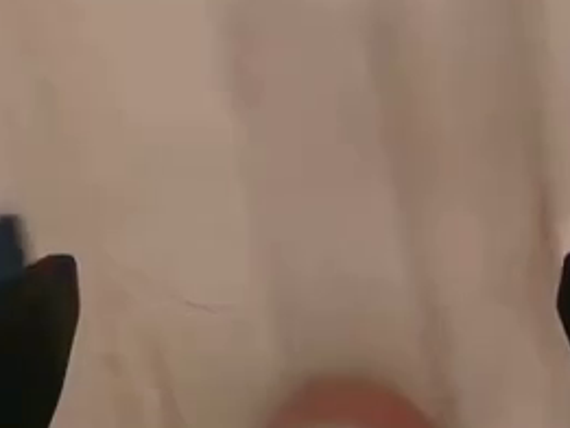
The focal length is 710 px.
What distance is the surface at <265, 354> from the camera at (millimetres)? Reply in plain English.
I'd estimate 233mm.
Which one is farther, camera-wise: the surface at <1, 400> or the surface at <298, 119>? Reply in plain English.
My answer is the surface at <298, 119>.
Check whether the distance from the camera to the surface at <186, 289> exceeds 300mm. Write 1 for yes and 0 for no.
0
